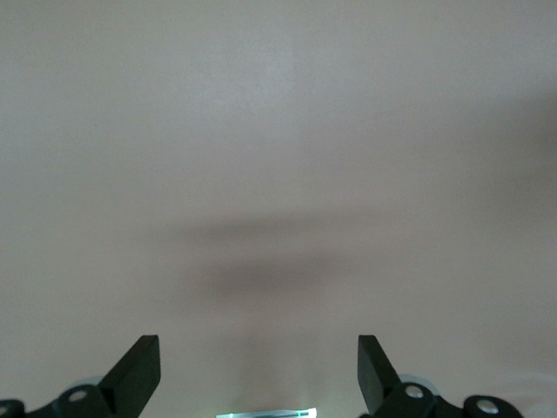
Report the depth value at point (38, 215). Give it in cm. 55.8 centimeters or so.
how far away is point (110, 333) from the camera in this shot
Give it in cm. 61.3 centimeters, roughly.
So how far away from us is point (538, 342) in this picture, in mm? 654 millimeters from the camera.
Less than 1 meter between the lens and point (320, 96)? yes
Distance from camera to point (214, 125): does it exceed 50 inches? no
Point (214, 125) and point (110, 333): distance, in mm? Just about 421 millimeters.
